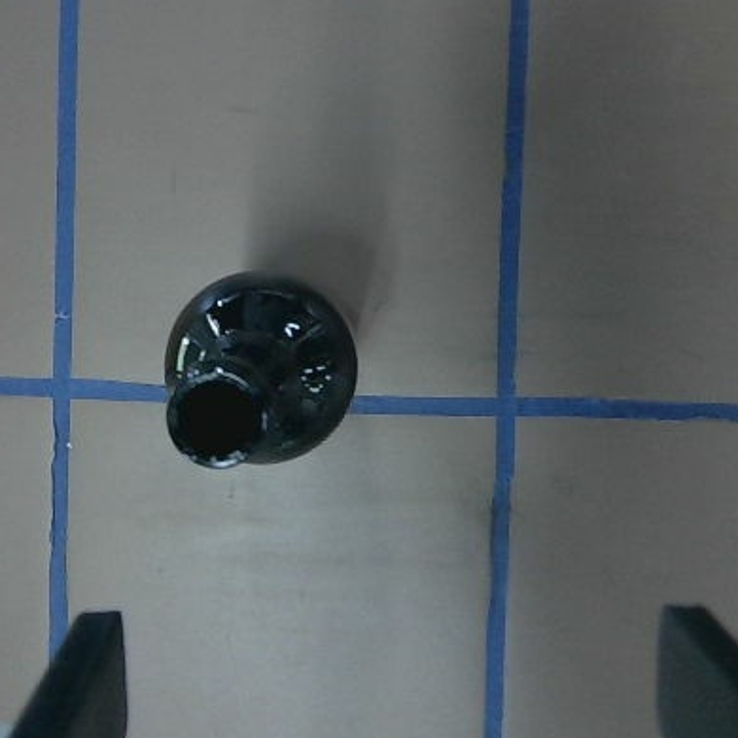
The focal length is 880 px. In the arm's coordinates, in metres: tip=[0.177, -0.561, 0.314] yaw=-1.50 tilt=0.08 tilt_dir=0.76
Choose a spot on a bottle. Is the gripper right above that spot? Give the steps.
Bottle: at (256, 330)
Where the gripper would land: (372, 397)
Error right in the picture ≈ -0.042 m
Error up in the picture ≈ 0.046 m
Picture right, in the arm's axes = (cos(yaw), sin(yaw)) = (cos(-1.50), sin(-1.50)) = (0.071, -0.997)
Picture up, in the arm's axes = (-sin(yaw), cos(yaw)) = (0.997, 0.071)
Move = error right × picture right + error up × picture up = -0.042 × (0.071, -0.997) + 0.046 × (0.997, 0.071) = (0.043, 0.045) m
New position = tip + move = (0.177, -0.561) + (0.043, 0.045) = (0.220, -0.516) m
Length of the move = √(0.043² + 0.045²) = 0.062 m
Lined up (within 0.02 m)? 0.062 ≥ 0.02, so no
